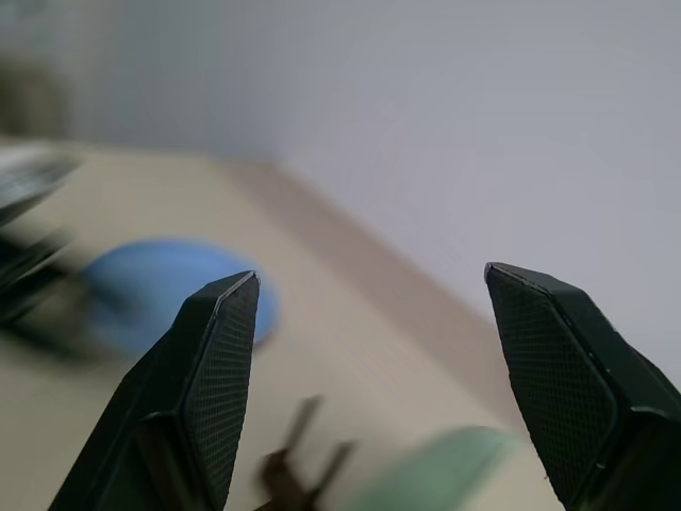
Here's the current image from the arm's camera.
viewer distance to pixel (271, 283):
56.2 cm
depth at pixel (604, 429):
6.0 cm
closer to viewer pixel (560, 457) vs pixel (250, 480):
pixel (560, 457)
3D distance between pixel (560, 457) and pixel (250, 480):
29.6 cm
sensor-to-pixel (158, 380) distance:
6.2 cm
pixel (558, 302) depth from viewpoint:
7.3 cm
